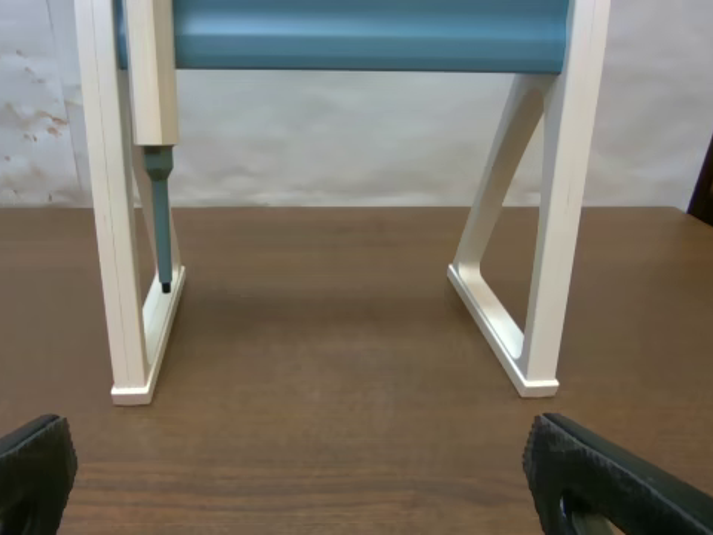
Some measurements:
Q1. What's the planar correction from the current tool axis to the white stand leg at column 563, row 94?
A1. right 6.0 in, up 1.2 in

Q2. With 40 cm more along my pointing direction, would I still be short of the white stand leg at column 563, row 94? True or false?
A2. false

